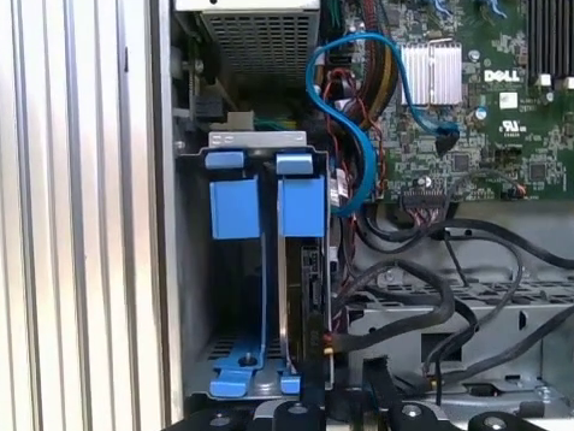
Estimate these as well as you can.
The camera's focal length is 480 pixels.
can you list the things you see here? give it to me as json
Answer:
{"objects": ["green circuit board", "silver heatsink", "blue plastic drive holders", "blue cable", "black cables", "perforated metal box", "metal computer case", "ridged light-colored surface", "black gripper parts"]}
camera to point <356, 98> distance pls
I need it in centimeters. Digits only.
Answer:
29.5
At what distance from the camera does the point seen at <240, 141> appear? I need it in centimeters. Digits only.
Answer:
21.8
Please tell me the depth of point <400, 184> as seen from the camera. I need it in centimeters. Digits only.
Answer:
35.2
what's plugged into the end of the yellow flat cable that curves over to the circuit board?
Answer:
the flat cable curving over to the board is blue, not yellow, and it ends in a black connector at the board.
Along the viewing direction, how far away is the point seen at <306, 210>? I need it in centimeters. Digits only.
Answer:
21.6
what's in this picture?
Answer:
it's a look down into an open dell computer case, with blue plastic drive holders in a metal bay, a green circuit board and lots of cables.
